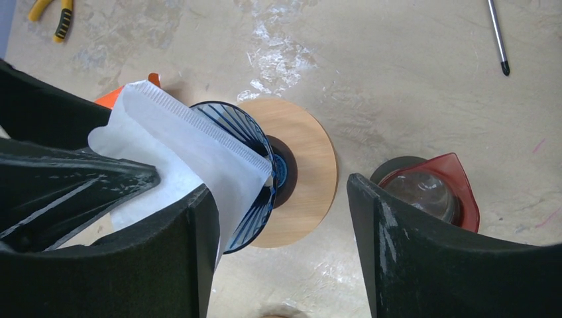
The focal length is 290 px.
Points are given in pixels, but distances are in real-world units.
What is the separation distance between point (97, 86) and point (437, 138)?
52.3 cm

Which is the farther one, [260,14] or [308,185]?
[260,14]

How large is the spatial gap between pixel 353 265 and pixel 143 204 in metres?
0.263

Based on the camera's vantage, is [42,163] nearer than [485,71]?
Yes

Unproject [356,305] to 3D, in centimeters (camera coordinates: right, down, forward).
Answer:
(8.5, 17.1, 34.5)

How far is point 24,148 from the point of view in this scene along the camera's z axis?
13.4 centimetres

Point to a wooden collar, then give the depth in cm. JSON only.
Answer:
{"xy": [309, 165], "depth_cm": 21.7}

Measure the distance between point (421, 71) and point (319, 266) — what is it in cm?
26.1

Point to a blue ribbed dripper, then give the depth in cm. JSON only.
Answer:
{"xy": [258, 136], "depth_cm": 16.5}

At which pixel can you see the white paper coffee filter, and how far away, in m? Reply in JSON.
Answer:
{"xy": [179, 142], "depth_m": 0.153}

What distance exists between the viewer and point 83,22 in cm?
49.3

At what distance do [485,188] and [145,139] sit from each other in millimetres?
325

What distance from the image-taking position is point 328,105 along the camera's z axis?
1.168 feet

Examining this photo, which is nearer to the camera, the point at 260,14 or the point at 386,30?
the point at 386,30

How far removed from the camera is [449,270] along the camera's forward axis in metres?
0.064

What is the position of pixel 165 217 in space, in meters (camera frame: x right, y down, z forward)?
(-0.039, 0.018, 0.093)

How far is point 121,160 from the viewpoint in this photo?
0.162 metres

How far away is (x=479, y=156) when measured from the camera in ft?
0.997

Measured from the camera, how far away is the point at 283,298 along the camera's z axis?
375 mm

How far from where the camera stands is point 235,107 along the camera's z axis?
165 mm
